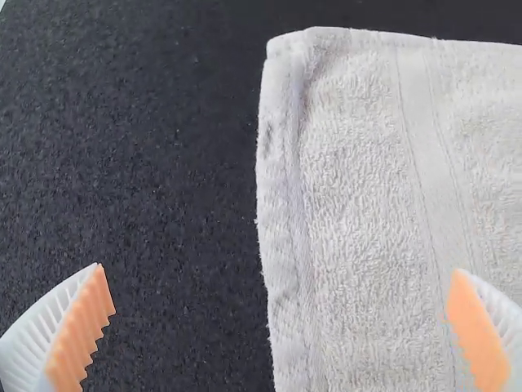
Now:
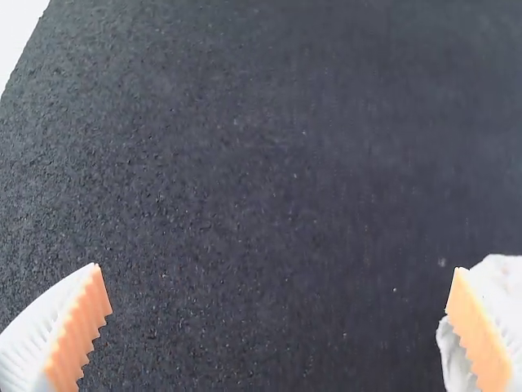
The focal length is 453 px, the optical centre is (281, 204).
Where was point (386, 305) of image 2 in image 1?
out of view
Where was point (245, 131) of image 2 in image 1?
[194, 290]
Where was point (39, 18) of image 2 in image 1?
out of view
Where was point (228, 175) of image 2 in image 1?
[180, 367]
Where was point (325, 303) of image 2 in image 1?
out of view
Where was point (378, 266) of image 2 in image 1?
out of view
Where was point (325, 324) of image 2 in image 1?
out of view
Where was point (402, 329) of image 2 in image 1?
out of view
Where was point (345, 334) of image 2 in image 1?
out of view
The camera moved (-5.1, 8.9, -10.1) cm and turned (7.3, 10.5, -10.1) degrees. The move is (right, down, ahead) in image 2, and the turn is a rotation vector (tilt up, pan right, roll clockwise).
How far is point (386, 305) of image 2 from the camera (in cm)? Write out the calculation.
Match in image 1: out of view, so can't triangulate
Depth ≈ 22.5 cm
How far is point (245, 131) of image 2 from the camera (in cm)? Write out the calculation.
Match in image 1: (194, 290)
Lens distortion: small
Without the rotation = (194, 290) rotated by (-7.3, -10.5, 10.1) degrees = (79, 332)
Parallax in y = 332 − 131 = 201 px
Pixels from centre = 332 − 204 = 128 px
Depth = (focal length × move down − pixels from centre × move ahead) ÷ parallax = (453 × 8.9 − 128 × (-10.1)) ÷ 201 = (4031.7 − (-1292.8)) ÷ 201 = 5324.5 ÷ 201 = 26.5 cm
